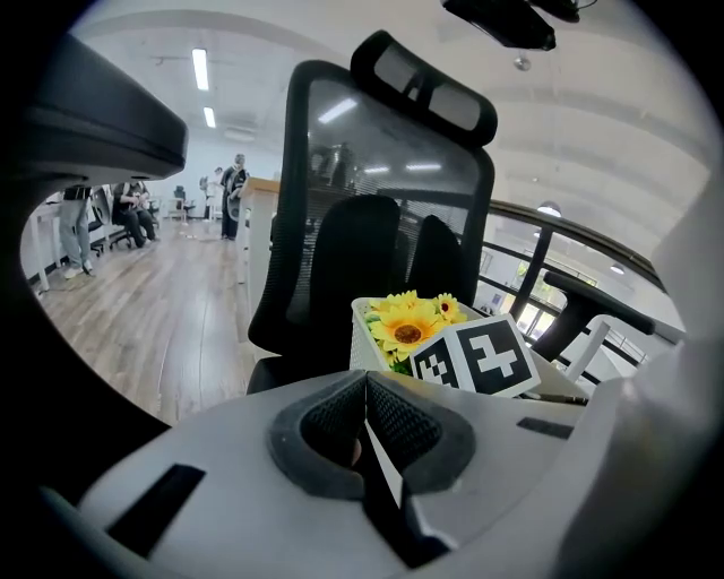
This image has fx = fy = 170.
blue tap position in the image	Blue tap not found.
measured depth of the spot at (333, 130)	21.6 cm.
the spot at (414, 230) camera range	29.7 cm.
basket (x, y)	(365, 338)
